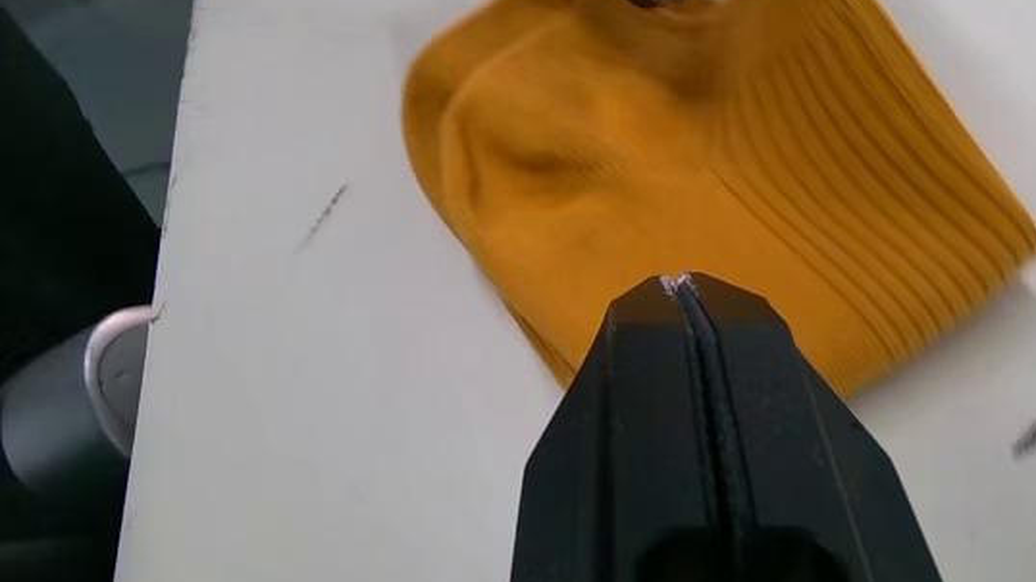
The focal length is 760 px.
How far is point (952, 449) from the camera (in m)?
0.12
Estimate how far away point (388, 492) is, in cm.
13.1
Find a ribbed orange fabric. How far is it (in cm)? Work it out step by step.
Pixel: (759, 141)
Edges: (509, 304), (904, 43)
Span in pixels = √((904 − 509)² + (304 − 43)²) = 473 px
Physical span ≈ 8.7 cm
Distance from the camera = focal length × physical span ÷ span in pixels = 760 × 8.7 ÷ 473 = 14.0 cm
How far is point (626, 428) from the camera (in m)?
0.06
